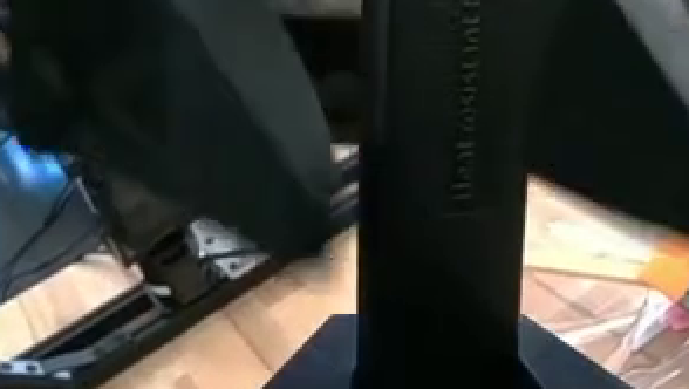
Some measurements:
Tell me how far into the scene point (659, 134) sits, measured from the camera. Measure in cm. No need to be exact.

10cm

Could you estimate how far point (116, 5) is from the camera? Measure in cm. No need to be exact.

10cm

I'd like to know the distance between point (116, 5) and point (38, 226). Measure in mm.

2232mm

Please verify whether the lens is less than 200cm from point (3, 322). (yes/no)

Yes

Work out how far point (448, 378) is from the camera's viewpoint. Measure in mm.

86mm

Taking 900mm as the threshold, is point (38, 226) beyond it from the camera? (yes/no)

Yes

